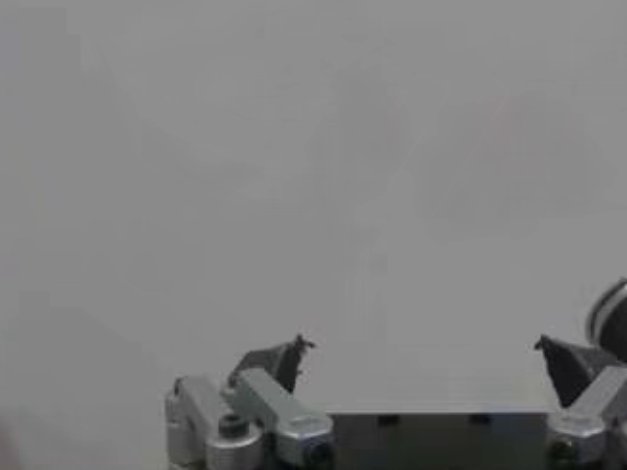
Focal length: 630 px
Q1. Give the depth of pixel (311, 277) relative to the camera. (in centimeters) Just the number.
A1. 69.0

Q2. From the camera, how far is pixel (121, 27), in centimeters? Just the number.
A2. 66.8

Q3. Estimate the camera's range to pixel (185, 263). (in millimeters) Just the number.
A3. 704

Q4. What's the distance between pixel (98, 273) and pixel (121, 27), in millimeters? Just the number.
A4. 261

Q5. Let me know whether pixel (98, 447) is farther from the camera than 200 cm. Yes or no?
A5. No.

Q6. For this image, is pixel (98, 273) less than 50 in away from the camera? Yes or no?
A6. Yes.

